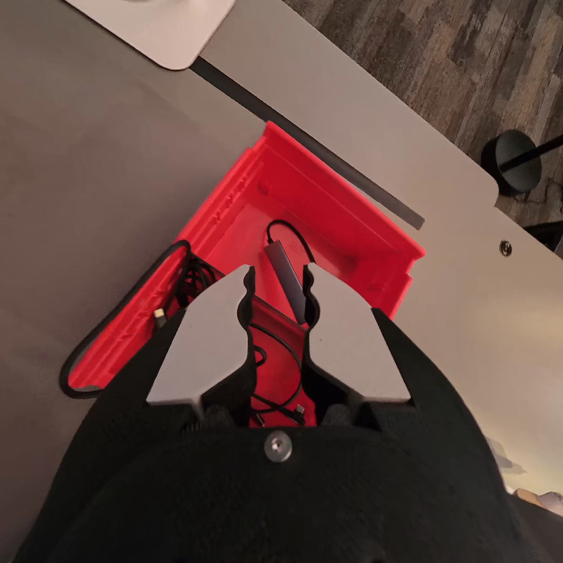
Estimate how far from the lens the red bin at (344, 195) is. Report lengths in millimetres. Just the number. 251
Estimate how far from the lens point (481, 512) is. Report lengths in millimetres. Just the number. 44
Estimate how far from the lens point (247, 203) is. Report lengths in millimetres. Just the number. 312
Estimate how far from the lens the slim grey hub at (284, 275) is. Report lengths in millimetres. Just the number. 281
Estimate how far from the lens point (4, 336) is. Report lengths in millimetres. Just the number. 244
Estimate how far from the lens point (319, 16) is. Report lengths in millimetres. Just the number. 1189
